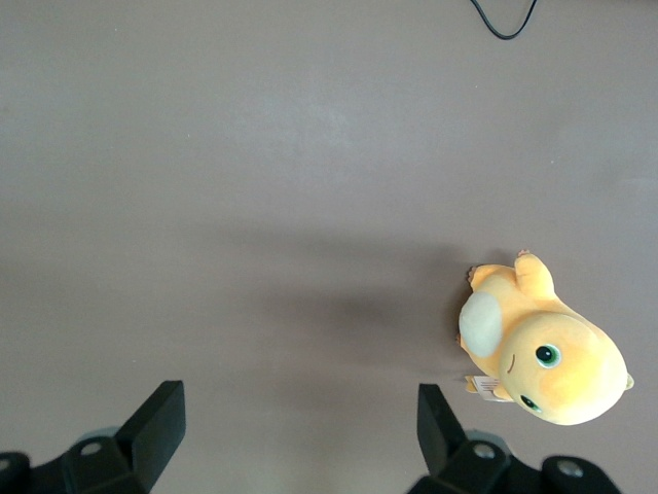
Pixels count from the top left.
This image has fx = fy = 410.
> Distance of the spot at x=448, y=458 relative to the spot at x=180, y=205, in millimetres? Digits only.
530
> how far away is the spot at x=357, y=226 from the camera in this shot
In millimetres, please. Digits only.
575
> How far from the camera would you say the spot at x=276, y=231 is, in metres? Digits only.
0.575
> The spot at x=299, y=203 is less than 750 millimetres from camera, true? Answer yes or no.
yes
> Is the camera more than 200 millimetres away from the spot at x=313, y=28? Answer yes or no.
yes
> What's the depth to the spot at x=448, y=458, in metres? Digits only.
0.107
